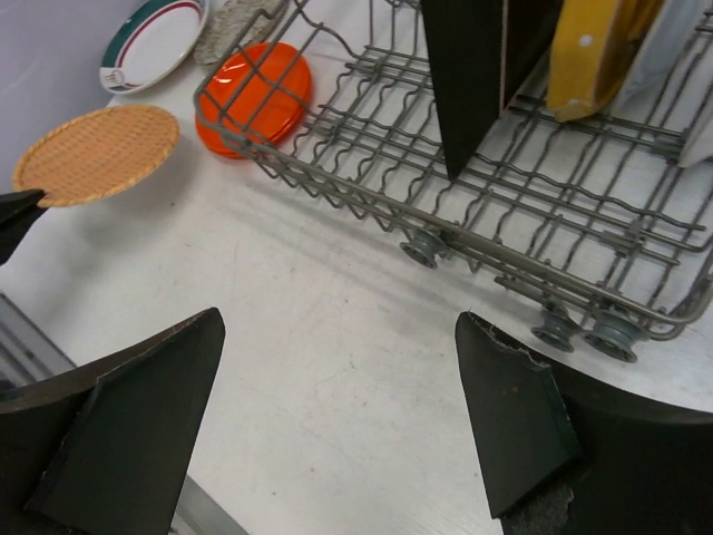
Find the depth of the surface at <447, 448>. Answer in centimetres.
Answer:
Its depth is about 31.4 centimetres.
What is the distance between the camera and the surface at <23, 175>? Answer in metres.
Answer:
The depth is 0.455 metres.
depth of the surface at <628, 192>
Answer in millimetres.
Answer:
329 millimetres from the camera.
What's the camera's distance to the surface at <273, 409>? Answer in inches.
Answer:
About 14.8 inches.
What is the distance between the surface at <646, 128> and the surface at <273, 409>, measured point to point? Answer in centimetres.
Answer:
37.9 centimetres or so.
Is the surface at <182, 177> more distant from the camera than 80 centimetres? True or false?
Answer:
False
